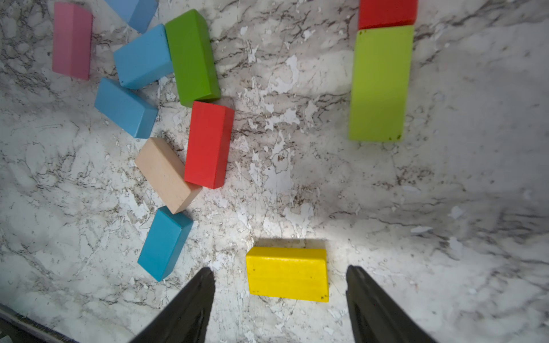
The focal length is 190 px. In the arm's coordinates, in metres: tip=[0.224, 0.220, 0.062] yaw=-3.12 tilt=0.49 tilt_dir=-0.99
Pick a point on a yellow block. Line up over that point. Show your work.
Yellow block: at (286, 272)
Where the gripper would land: (297, 235)
Error right in the image: about -0.005 m
Error up in the image: about -0.022 m
Image right, in the arm's axes = (cos(yaw), sin(yaw)) = (cos(-3.12), sin(-3.12)) = (-1.000, -0.022)
Image up, in the arm's axes = (-sin(yaw), cos(yaw)) = (0.022, -1.000)
Move = error right * image right + error up * image up = -0.005 * (-1.000, -0.022) + (-0.022) * (0.022, -1.000) = (0.005, 0.022) m
New position = tip + move = (0.224, 0.220) + (0.005, 0.022) = (0.229, 0.242) m
Distance to move = sqrt(0.005^2 + 0.022^2) = 0.023 m
Lined up before moving (within 0.02 m)? 0.023 >= 0.02, so no
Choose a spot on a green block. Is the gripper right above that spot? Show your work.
Green block: at (384, 45)
Where the gripper would land: (297, 235)
Error right in the image: about 0.053 m
Error up in the image: about 0.117 m
Image right, in the arm's axes = (cos(yaw), sin(yaw)) = (cos(-3.12), sin(-3.12)) = (-1.000, -0.022)
Image up, in the arm's axes = (-sin(yaw), cos(yaw)) = (0.022, -1.000)
Move = error right * image right + error up * image up = 0.053 * (-1.000, -0.022) + 0.117 * (0.022, -1.000) = (-0.050, -0.118) m
New position = tip + move = (0.224, 0.220) + (-0.050, -0.118) = (0.174, 0.102) m
Distance to move = sqrt((-0.050)^2 + (-0.118)^2) = 0.128 m
Lined up (within 0.02 m)? 0.128 >= 0.02, so no
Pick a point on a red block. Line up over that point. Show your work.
Red block: at (210, 130)
Where the gripper would land: (297, 235)
Error right in the image: about -0.065 m
Error up in the image: about 0.075 m
Image right, in the arm's axes = (cos(yaw), sin(yaw)) = (cos(-3.12), sin(-3.12)) = (-1.000, -0.022)
Image up, in the arm's axes = (-sin(yaw), cos(yaw)) = (0.022, -1.000)
Move = error right * image right + error up * image up = -0.065 * (-1.000, -0.022) + 0.075 * (0.022, -1.000) = (0.067, -0.074) m
New position = tip + move = (0.224, 0.220) + (0.067, -0.074) = (0.291, 0.146) m
Distance to move = sqrt(0.067^2 + (-0.074)^2) = 0.100 m
Lined up before moving (within 0.02 m)? 0.100 >= 0.02, so no
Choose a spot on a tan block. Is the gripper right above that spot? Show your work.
Tan block: at (159, 163)
Where the gripper would land: (297, 235)
Error right in the image: about -0.117 m
Error up in the image: about 0.051 m
Image right, in the arm's axes = (cos(yaw), sin(yaw)) = (cos(-3.12), sin(-3.12)) = (-1.000, -0.022)
Image up, in the arm's axes = (-sin(yaw), cos(yaw)) = (0.022, -1.000)
Move = error right * image right + error up * image up = -0.117 * (-1.000, -0.022) + 0.051 * (0.022, -1.000) = (0.118, -0.048) m
New position = tip + move = (0.224, 0.220) + (0.118, -0.048) = (0.342, 0.172) m
Distance to move = sqrt(0.118^2 + (-0.048)^2) = 0.127 m
Lined up (within 0.02 m)? 0.127 >= 0.02, so no
